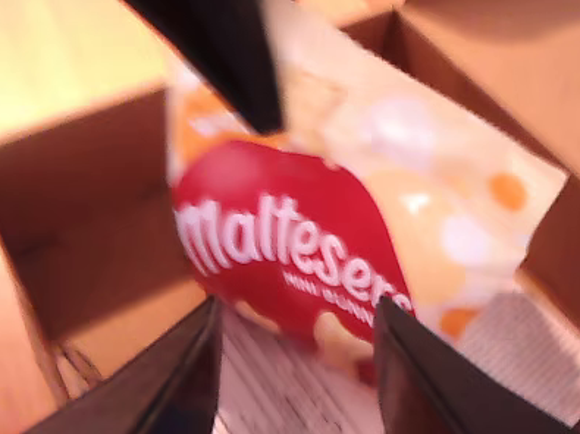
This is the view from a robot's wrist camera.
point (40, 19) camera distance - 37.0 cm
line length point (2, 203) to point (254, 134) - 13.3 cm
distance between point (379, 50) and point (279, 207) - 17.6 cm
